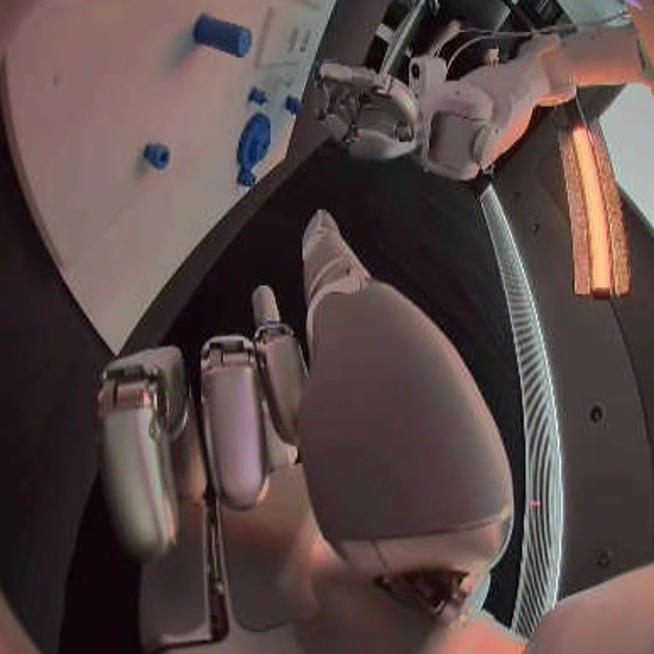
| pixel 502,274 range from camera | 158.8 centimetres |
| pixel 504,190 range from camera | 198.4 centimetres |
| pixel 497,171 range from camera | 212.8 centimetres |
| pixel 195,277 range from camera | 29.7 centimetres |
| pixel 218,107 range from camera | 15.8 centimetres |
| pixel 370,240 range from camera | 108.6 centimetres |
